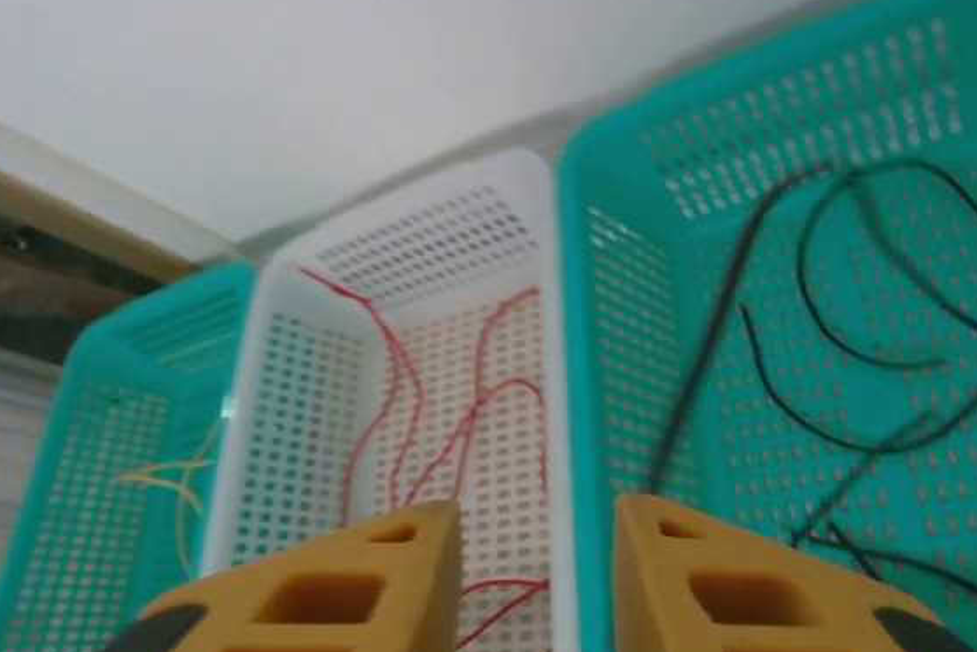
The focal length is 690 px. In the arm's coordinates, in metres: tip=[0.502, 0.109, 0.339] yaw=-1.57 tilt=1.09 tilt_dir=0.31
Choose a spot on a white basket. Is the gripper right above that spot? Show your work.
White basket: pixel (456, 240)
Spot straight below the gripper: (883, 644)
Error right in the picture ≈ -0.220 m
Error up in the picture ≈ 0.265 m
Picture right, in the arm's axes = (cos(yaw), sin(yaw)) = (cos(-1.57), sin(-1.57)) = (0.001, -1.000)
Picture up, in the arm's axes = (-sin(yaw), cos(yaw)) = (1.000, 0.001)
Move = error right × picture right + error up × picture up = -0.220 × (0.001, -1.000) + 0.265 × (1.000, 0.001) = (0.265, 0.220) m
Goal = tip + move = (0.502, 0.109) + (0.265, 0.220) = (0.767, 0.329) m
Distance to move = √(0.265² + 0.220²) = 0.344 m
Lined up (within 0.02 m)? 0.344 ≥ 0.02, so no
